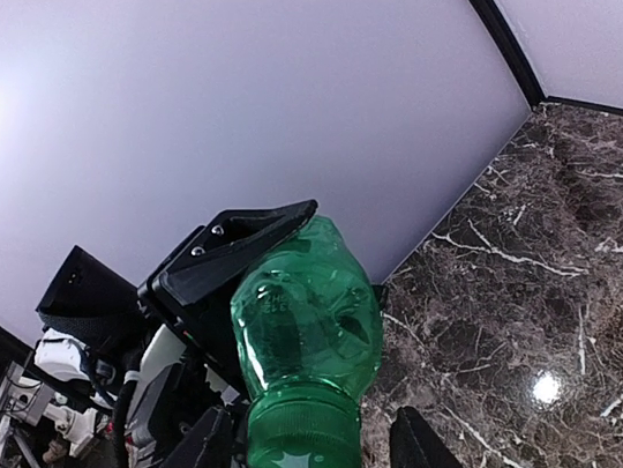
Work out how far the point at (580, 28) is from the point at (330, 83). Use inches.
The direct distance between the point at (580, 28) and the point at (330, 83) works out to 16.4 in.
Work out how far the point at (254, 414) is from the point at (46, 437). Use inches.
The direct distance between the point at (254, 414) and the point at (46, 437) works out to 152.7 in.
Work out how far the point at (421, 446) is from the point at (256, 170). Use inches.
The direct distance between the point at (421, 446) and the point at (256, 170) works out to 21.2 in.
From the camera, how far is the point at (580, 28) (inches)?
From the viewpoint of this photo, the point at (580, 28) is 17.9 in away.
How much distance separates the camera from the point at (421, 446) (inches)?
The scene depth at the point at (421, 446) is 2.9 in.
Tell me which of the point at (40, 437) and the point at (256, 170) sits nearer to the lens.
For the point at (40, 437) versus the point at (256, 170), closer to the camera is the point at (256, 170).
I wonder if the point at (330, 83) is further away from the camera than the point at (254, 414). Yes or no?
yes
